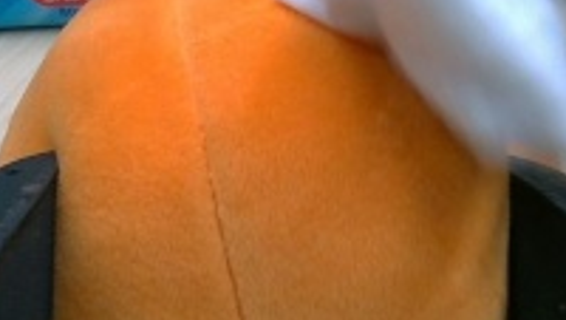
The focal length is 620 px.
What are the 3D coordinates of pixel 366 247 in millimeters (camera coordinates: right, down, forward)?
(10, 11, 78)

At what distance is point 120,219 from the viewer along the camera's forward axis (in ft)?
0.253

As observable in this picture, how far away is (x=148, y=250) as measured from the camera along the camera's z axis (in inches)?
3.00

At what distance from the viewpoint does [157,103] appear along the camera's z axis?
0.079 metres

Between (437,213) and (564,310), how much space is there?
0.067 feet

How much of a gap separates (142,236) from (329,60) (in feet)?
0.107

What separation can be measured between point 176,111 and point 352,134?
22 millimetres

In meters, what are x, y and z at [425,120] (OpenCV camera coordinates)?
(0.018, -0.005, 0.080)

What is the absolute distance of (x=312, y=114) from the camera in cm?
7.8

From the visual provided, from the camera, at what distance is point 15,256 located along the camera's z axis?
0.224ft

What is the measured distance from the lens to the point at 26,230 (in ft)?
0.235

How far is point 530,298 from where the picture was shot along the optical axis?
89mm

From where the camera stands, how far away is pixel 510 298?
9.3cm

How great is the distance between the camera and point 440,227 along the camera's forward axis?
81mm

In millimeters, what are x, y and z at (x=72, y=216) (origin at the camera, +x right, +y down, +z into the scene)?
(-28, 8, 79)

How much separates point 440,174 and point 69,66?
0.175ft
